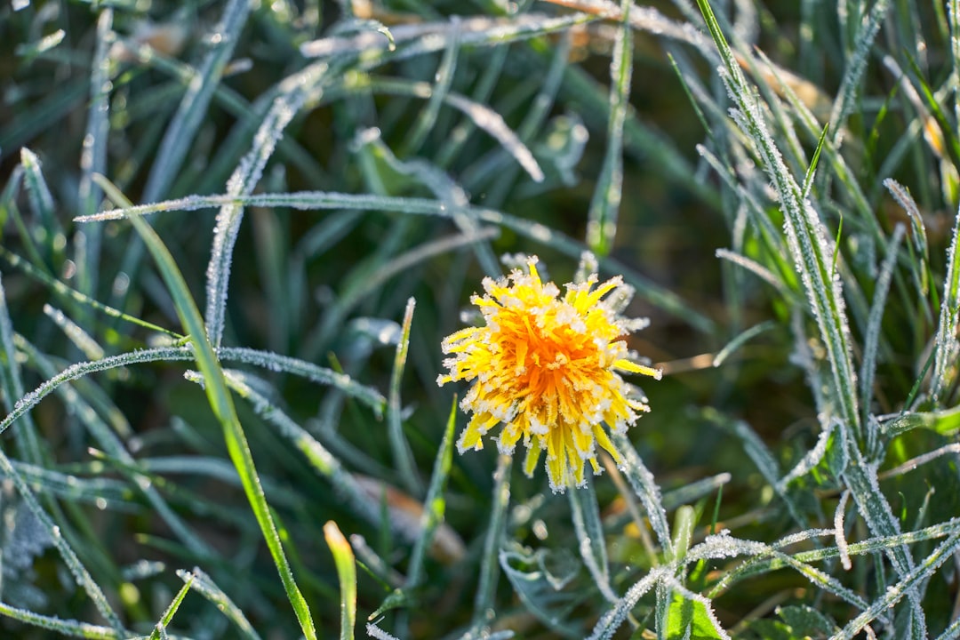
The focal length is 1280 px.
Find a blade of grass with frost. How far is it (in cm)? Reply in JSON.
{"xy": [430, 210], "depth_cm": 19.5}
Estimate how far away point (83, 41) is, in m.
0.254
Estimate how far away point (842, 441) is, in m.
0.173
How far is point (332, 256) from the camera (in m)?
0.260
